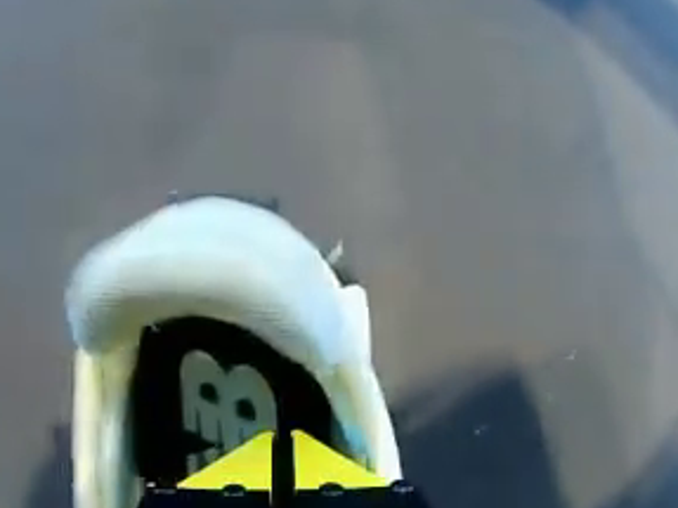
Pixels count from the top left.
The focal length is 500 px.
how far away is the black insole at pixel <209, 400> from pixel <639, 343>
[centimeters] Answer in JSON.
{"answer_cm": 19.9}
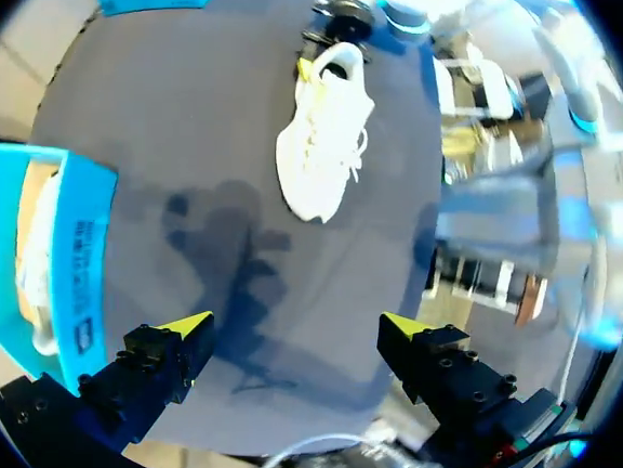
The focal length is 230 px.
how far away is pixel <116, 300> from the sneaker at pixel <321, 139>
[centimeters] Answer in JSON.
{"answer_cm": 41.2}
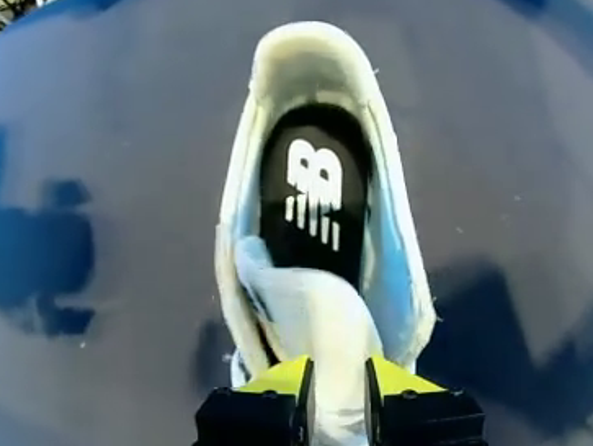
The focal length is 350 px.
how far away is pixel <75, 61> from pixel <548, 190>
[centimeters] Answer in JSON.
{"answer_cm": 45.0}
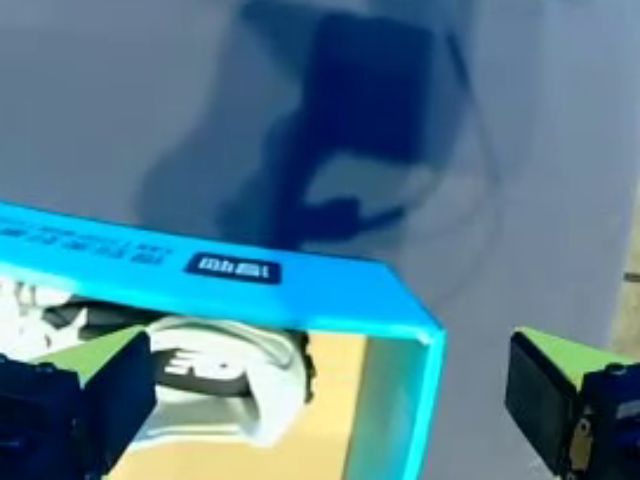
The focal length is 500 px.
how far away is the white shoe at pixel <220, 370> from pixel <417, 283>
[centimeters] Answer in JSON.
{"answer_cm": 16.4}
